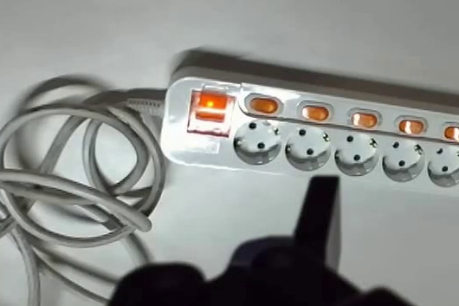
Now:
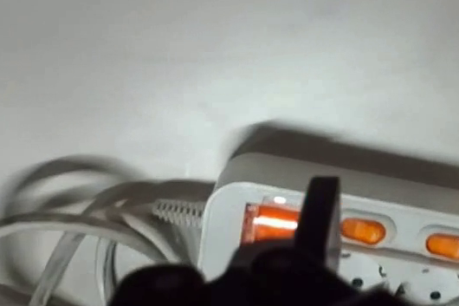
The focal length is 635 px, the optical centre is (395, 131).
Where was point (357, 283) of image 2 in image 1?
[260, 146]
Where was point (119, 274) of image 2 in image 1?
[97, 157]
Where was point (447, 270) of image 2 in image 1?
[315, 130]
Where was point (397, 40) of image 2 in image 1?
out of view
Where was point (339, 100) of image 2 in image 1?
[242, 32]
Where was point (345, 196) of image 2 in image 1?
[250, 85]
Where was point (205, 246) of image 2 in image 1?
[165, 120]
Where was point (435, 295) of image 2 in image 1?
[309, 149]
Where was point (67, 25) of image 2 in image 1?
out of view
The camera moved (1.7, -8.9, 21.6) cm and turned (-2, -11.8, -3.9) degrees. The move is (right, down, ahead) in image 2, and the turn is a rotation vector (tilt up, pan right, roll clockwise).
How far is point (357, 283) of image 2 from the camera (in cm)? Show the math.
Match in image 1: (260, 146)
Lens distortion: small
Corrected for the turn = (260, 146) rotated by (2, 11.8, 3.9) degrees = (393, 119)
Shift in y = 119 - 283 = -164 px
Pixels from centre = 119 - 131 = -12 px
Depth = (focal length * move down - pixels from centre * move ahead) / shift = (635 * (-8.9) - (-12) * 21.6) / (-164) = (-5651.5 - (-259.2)) / (-164) = -5392.3 / (-164) = 32.9 cm
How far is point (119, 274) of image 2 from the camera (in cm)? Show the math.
Match in image 1: (97, 157)
Lens distortion: small
Corrected for the turn = (97, 157) rotated by (2, 11.8, 3.9) degrees = (244, 119)
Shift in y = 119 - 274 = -155 px
Pixels from centre = 119 - 131 = -12 px
Depth = (focal length * move down - pixels from centre * move ahead) / shift = (635 * (-8.9) - (-12) * 21.6) / (-155) = (-5651.5 - (-259.2)) / (-155) = -5392.3 / (-155) = 34.8 cm
